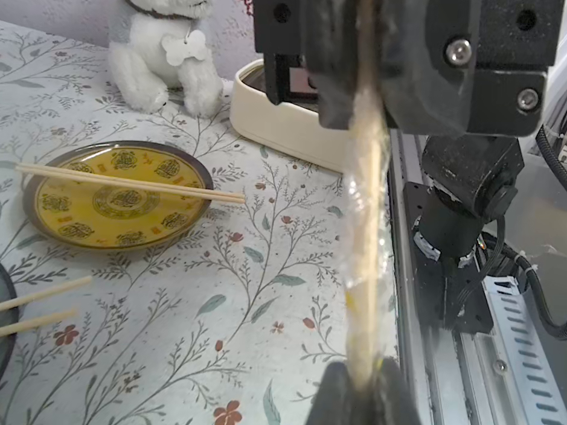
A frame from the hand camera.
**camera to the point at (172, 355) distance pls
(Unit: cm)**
31.9

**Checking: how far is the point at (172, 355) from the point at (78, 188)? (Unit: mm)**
198

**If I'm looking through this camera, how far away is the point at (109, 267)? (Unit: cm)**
37.3

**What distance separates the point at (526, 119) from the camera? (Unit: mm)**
110

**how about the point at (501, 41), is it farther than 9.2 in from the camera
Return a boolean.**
false

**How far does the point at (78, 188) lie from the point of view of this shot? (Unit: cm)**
43.3

